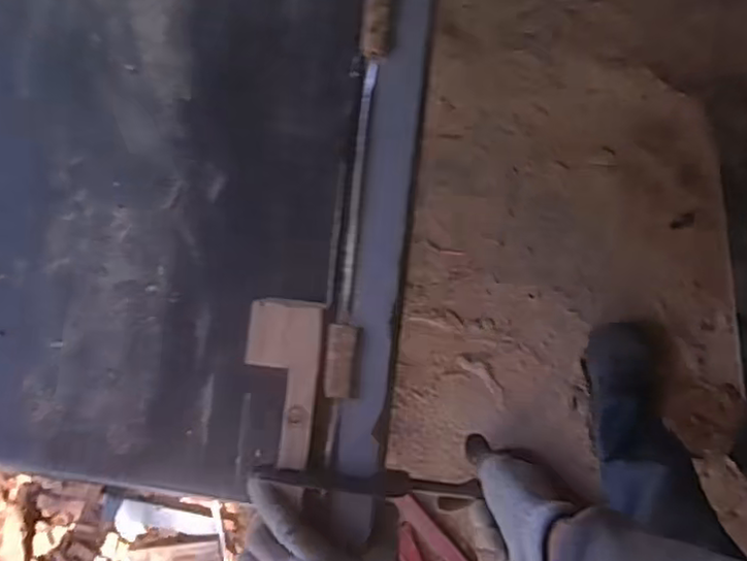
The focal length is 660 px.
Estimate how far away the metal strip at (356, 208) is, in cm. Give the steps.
Endpoints: (372, 61), (341, 323)
Physical size ≈ 21.6 cm
Size in pixels = √((372 - 341)² + (323 - 61)²) = 264 px
Distance = focal length · physical size / size in pixels = 660 · 21.6 / 264 = 54.0 cm
